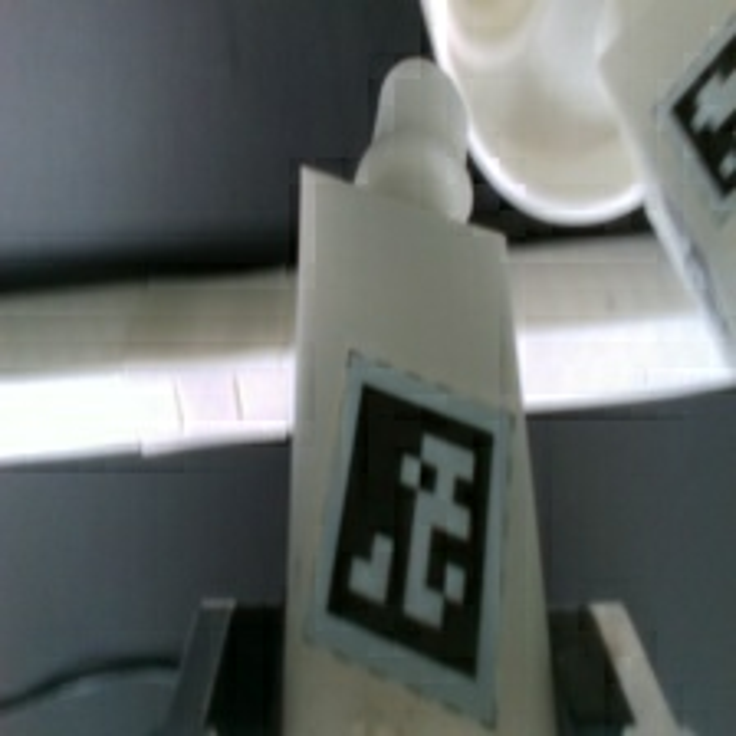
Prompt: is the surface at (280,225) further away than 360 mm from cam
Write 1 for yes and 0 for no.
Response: 0

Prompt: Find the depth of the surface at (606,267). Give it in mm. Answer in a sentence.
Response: It's roughly 186 mm from the lens.

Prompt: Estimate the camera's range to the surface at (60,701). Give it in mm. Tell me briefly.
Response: 282 mm, roughly.

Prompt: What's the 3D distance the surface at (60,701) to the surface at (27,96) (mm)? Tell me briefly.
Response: Best guess: 199 mm.

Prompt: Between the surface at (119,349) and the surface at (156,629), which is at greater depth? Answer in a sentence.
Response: The surface at (156,629) is farther.

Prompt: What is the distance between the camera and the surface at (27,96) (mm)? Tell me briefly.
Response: Estimated at 167 mm.

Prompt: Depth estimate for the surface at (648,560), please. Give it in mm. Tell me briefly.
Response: Close to 265 mm.

